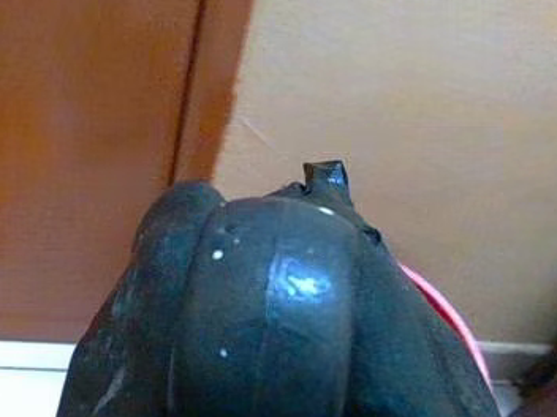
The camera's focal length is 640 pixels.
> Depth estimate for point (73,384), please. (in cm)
6.7
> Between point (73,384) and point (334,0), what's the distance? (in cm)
44.7
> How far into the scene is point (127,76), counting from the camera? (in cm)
51.7
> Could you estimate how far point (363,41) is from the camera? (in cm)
50.3
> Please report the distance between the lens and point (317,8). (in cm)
47.7
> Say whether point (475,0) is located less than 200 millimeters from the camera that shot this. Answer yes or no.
No
